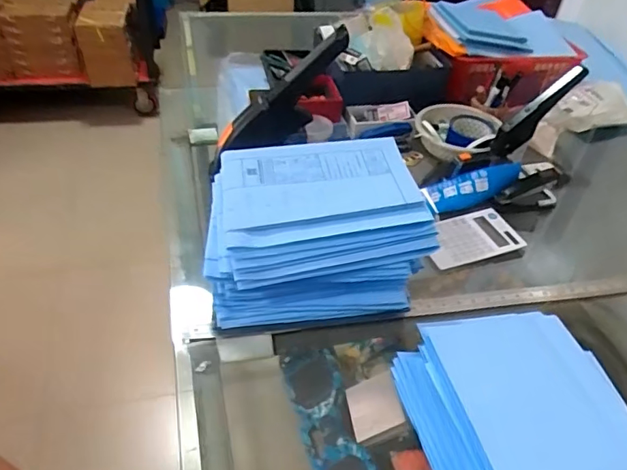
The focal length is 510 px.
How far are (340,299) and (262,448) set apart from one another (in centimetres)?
93.1

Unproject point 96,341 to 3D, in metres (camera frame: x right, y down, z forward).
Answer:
(-0.892, 0.438, 2.115)

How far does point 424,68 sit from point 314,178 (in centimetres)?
59.9

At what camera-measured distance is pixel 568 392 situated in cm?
66.7

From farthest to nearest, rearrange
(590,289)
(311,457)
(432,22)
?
1. (311,457)
2. (432,22)
3. (590,289)

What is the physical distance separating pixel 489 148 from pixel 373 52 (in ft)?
1.083

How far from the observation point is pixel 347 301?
2.571 ft

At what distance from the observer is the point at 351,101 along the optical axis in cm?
122.5

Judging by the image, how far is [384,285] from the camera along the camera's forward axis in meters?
0.769

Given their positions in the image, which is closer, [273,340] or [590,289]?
[273,340]

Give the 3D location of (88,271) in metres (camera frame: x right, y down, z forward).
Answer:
(-0.926, 0.150, 2.115)

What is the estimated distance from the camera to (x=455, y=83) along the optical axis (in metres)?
1.221

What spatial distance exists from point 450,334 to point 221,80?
92.8cm

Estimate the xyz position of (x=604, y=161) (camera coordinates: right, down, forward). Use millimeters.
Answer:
(847, -215, 1494)

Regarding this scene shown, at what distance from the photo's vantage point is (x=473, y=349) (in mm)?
717

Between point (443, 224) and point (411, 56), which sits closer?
point (443, 224)

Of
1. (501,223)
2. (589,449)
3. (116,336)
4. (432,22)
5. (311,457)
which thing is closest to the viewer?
(589,449)

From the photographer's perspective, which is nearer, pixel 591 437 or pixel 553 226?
pixel 591 437

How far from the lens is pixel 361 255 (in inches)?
28.62

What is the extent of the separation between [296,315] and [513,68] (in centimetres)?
86.1

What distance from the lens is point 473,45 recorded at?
1.218 m

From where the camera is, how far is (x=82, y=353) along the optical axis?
2119 millimetres

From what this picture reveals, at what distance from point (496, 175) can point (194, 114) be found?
0.784 m
